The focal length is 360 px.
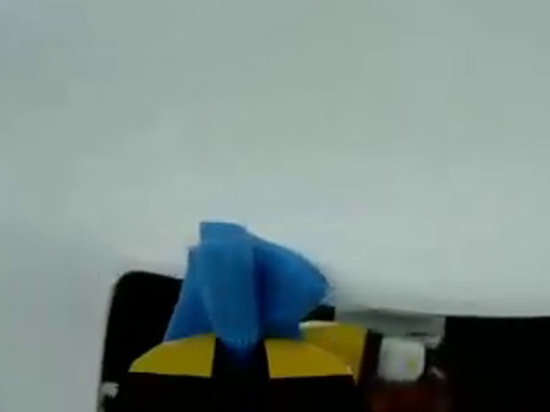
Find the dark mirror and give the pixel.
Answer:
(512, 407)

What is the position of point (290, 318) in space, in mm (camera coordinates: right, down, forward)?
(6, 37, 116)

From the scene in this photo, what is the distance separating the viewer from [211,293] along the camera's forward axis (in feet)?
0.364

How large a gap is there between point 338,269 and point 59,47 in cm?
25.3

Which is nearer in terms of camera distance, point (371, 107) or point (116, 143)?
point (371, 107)

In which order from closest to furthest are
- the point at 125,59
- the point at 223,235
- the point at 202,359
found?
the point at 202,359 → the point at 223,235 → the point at 125,59

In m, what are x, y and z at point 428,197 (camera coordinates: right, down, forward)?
(0.060, -0.002, 0.134)

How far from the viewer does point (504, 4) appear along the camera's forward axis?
0.135 meters

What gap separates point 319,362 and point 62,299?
0.154 m

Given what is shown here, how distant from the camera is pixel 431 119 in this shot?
13.9cm

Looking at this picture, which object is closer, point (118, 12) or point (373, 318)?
point (373, 318)

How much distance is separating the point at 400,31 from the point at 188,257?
0.135m

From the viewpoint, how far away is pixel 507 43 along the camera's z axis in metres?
0.133

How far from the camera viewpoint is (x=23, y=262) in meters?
0.189

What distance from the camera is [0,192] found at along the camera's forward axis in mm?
210

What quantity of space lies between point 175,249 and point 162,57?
0.108m

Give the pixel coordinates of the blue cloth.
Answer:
(242, 287)

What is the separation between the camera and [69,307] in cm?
17.1

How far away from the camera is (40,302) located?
0.179 metres
